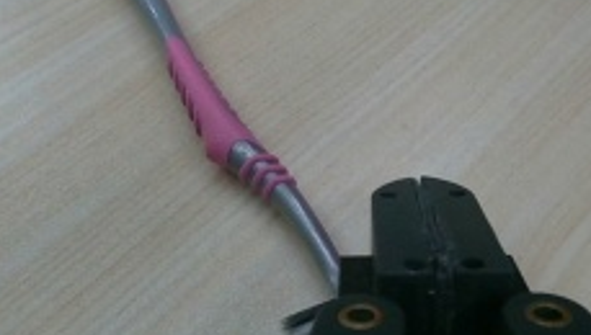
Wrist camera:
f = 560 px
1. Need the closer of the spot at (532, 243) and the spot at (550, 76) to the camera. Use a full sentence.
The nearer to the camera, of the spot at (532, 243) and the spot at (550, 76), is the spot at (532, 243).
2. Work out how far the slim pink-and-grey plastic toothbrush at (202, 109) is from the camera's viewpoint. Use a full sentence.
Along the camera's viewing axis, the slim pink-and-grey plastic toothbrush at (202, 109) is 140 mm out.
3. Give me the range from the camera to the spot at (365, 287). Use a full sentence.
By my estimate, the spot at (365, 287) is 83 mm from the camera.
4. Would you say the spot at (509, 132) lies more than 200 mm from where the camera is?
no
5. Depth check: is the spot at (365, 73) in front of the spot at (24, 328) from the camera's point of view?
no
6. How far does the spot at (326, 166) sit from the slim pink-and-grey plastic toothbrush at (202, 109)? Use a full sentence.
Going straight from the slim pink-and-grey plastic toothbrush at (202, 109) to the spot at (326, 166) covers 33 mm.
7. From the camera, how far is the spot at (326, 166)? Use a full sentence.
The spot at (326, 166) lies at roughly 137 mm from the camera.
